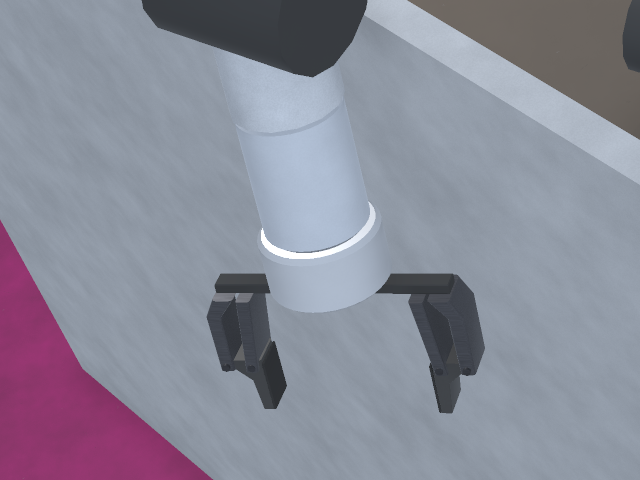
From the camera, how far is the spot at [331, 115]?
107 centimeters
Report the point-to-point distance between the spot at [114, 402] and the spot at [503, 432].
94 centimeters
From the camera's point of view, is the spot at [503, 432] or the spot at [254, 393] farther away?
The spot at [254, 393]
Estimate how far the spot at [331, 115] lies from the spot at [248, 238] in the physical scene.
45 centimeters
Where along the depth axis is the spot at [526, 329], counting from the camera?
122 centimeters
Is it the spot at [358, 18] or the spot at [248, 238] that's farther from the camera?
The spot at [248, 238]
